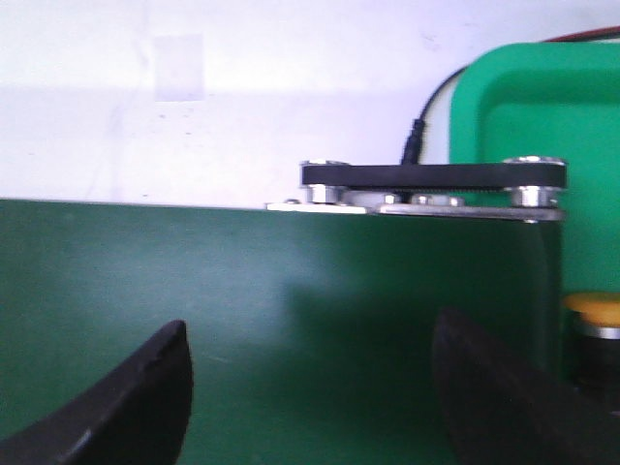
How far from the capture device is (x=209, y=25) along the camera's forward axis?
29.8 cm

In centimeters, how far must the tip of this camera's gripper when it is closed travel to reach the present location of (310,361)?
9.9

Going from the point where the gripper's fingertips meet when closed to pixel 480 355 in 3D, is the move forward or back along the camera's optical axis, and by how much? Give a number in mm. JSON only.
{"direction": "back", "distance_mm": 28}

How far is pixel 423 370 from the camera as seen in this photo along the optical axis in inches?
8.12

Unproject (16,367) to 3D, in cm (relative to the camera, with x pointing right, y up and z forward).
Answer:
(-13.5, -6.8, 22.4)

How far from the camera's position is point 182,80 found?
295mm

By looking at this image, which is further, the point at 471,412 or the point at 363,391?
the point at 363,391

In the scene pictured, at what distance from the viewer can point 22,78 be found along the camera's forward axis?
0.31 metres

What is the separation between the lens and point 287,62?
11.47 inches

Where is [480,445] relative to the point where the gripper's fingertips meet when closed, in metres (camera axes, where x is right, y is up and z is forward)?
(0.029, -0.010, -0.026)

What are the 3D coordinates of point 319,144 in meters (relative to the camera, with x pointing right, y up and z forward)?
(0.007, 0.045, 0.282)

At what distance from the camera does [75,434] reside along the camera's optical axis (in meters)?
0.07

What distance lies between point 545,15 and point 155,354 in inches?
11.11

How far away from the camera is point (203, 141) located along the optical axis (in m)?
0.29

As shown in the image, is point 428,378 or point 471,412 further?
point 428,378

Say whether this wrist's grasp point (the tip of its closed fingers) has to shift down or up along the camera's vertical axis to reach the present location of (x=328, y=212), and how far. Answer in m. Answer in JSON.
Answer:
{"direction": "up", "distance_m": 0.036}

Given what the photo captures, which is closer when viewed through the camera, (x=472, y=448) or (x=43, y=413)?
(x=472, y=448)

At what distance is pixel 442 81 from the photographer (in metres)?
0.28

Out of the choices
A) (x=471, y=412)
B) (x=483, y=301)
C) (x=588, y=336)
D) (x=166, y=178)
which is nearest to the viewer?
(x=471, y=412)

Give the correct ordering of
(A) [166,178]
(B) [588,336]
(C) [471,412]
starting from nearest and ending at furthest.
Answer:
(C) [471,412]
(B) [588,336]
(A) [166,178]

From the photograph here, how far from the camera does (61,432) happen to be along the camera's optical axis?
7.0 cm

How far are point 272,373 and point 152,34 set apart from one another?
0.22 metres

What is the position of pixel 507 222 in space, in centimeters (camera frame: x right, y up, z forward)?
(8.5, 0.0, 20.5)

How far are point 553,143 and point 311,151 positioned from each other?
0.444 feet

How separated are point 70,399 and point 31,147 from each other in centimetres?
16.0

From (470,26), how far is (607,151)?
104 millimetres

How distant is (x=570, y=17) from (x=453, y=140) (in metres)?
0.11
